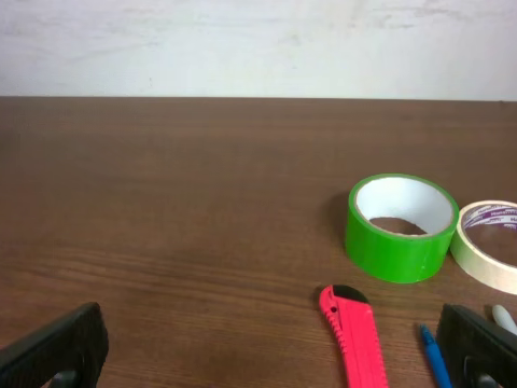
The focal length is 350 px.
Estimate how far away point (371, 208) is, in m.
0.344
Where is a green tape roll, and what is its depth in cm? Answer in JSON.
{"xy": [401, 258], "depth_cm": 27.3}
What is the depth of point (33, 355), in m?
0.067
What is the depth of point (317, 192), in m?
0.395
